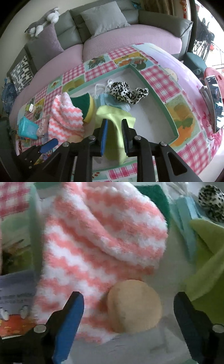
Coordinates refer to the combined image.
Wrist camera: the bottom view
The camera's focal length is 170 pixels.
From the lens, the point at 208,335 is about 7.2 cm away.
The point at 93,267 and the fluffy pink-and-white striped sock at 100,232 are 3.2 cm apart.
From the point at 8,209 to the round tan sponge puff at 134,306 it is 20.1 cm.
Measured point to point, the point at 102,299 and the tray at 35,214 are 11.7 cm apart.
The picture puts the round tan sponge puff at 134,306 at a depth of 14.5 cm.
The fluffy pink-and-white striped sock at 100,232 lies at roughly 13.4 cm from the camera.
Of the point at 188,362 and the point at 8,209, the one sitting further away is the point at 8,209.
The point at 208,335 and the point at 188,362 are 8.4 cm apart.
